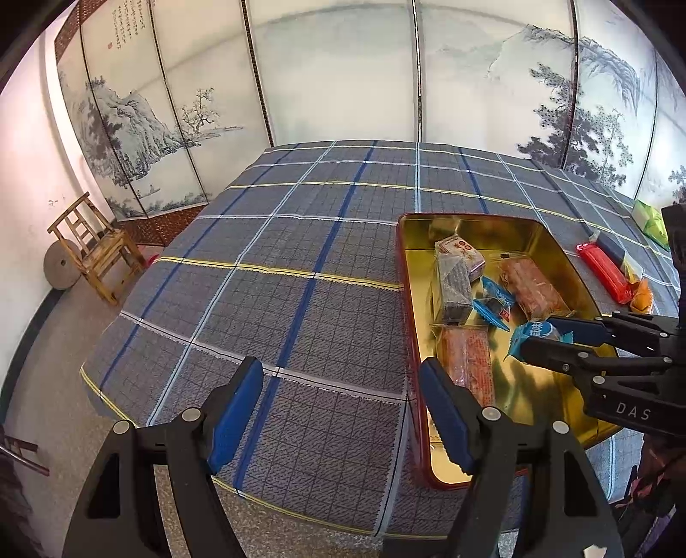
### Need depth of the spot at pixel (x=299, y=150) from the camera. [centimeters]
59.0 centimeters.

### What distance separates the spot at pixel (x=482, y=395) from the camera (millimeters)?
154 millimeters.

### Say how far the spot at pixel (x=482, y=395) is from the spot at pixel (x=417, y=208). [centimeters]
26.8 centimeters.

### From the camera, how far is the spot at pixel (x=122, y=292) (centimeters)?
129.4 centimeters.

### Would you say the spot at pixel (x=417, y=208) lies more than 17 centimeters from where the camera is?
Yes.

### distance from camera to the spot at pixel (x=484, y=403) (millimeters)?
150 millimeters.

